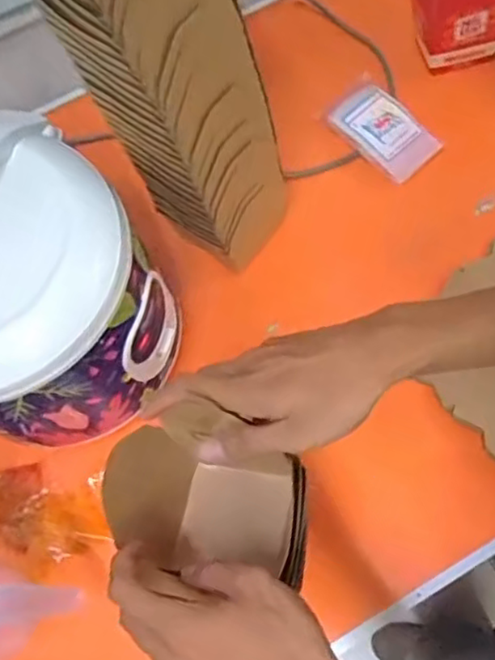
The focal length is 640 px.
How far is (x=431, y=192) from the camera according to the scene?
78.2cm

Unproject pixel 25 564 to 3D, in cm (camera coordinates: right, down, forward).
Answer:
(-22.2, 24.3, 68.7)

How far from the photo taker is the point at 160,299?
0.658m

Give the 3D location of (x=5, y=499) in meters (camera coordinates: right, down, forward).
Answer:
(-0.246, 0.180, 0.709)

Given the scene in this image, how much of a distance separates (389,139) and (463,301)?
44.9 cm

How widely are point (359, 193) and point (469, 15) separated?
0.237 metres

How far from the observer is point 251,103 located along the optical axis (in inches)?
23.47

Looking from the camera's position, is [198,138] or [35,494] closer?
[198,138]

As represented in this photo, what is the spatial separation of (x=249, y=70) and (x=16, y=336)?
0.291 meters

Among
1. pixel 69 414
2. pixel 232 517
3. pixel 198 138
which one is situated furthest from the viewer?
pixel 69 414

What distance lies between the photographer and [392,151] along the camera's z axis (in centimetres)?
78.8

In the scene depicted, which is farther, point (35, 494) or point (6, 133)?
point (35, 494)

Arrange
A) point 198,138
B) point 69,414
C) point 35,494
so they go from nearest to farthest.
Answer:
point 198,138 → point 69,414 → point 35,494

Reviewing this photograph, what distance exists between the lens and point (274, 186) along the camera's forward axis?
28.78 inches

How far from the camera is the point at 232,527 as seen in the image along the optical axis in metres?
0.509

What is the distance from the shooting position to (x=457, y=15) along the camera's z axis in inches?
29.80

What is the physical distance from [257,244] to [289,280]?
153 mm

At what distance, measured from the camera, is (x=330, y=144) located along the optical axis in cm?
80.7

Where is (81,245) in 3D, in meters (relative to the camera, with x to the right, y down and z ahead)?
(-0.129, -0.065, 0.559)

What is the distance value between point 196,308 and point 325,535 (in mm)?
395

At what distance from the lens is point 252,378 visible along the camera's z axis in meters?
0.426

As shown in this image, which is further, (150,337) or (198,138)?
(150,337)

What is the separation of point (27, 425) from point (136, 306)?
15.5 cm
